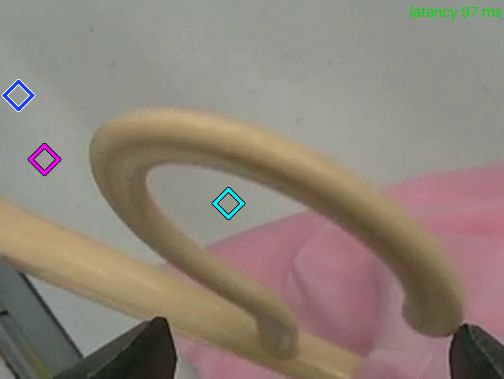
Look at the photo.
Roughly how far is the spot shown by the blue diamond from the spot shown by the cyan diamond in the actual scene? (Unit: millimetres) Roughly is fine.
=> 181
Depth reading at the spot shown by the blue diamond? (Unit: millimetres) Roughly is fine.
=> 557
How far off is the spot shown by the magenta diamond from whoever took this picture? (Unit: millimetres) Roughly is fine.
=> 534
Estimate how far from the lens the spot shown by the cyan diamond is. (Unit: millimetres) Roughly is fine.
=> 488
